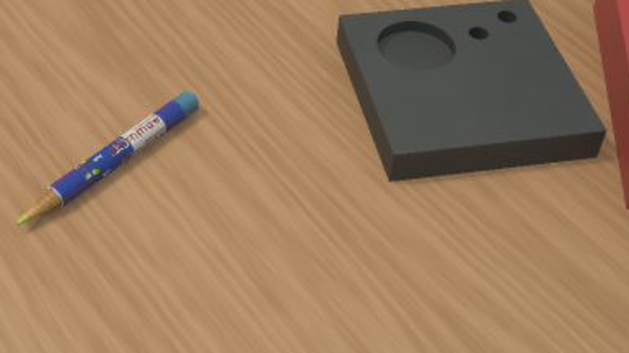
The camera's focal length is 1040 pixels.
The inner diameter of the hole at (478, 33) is 1cm.
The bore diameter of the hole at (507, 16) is 1cm.
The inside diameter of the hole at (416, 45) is 4cm.
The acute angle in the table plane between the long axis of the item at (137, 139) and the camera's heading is 35°.
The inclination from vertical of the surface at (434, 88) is 90°.
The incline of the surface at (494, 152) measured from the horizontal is 89°.
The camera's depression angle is 45°.
